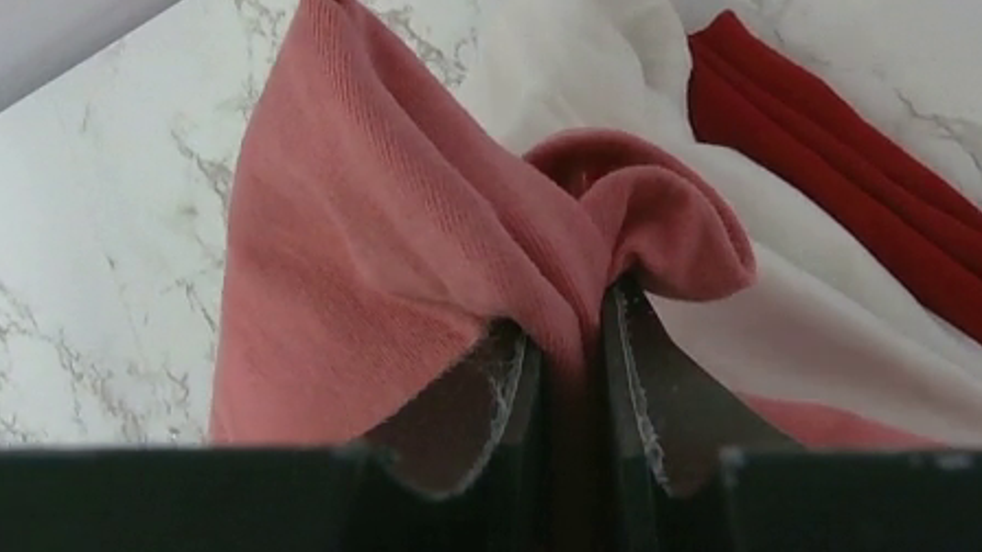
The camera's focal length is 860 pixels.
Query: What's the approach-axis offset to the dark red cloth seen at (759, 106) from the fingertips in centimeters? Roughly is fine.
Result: 13
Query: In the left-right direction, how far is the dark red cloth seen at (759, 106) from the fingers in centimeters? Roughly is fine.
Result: right: 6
